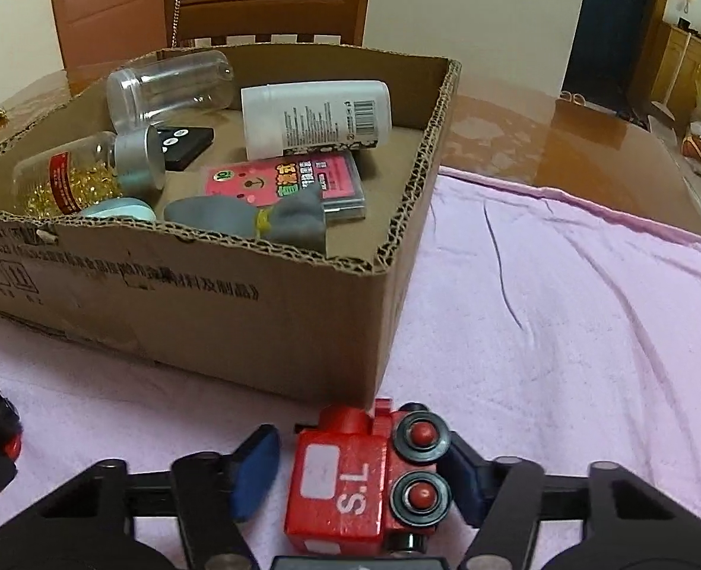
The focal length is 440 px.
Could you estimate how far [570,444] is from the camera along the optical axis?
0.15 metres

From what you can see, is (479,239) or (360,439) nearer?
(360,439)

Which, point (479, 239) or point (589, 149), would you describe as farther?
point (589, 149)

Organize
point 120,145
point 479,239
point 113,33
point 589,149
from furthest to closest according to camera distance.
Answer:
point 113,33, point 589,149, point 479,239, point 120,145

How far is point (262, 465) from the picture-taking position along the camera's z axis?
10.9 centimetres

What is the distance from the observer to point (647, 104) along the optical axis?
265.6 centimetres

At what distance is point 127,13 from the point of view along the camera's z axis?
1.48 meters

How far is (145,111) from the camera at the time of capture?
0.27 m

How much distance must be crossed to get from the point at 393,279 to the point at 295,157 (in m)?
0.15

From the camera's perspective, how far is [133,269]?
132mm

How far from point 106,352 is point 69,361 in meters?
0.02

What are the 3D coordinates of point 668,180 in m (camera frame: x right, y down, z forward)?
(0.310, -0.114, 0.346)

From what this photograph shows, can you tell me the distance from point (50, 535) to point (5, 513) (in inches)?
5.08

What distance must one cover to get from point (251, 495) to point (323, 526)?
21mm

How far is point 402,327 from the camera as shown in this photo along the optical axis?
0.20 metres

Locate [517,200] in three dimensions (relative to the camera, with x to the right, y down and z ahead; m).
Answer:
(0.110, -0.058, 0.277)

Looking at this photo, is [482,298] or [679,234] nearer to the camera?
[482,298]

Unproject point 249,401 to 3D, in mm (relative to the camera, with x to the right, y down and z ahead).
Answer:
(-40, 46, 169)

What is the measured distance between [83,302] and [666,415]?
0.26 meters

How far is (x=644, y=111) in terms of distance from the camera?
8.874 feet

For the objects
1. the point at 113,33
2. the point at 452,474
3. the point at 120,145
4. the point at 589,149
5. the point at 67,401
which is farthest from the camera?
the point at 113,33

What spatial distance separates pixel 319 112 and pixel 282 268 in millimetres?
143

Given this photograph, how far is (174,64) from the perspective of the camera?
0.28 m
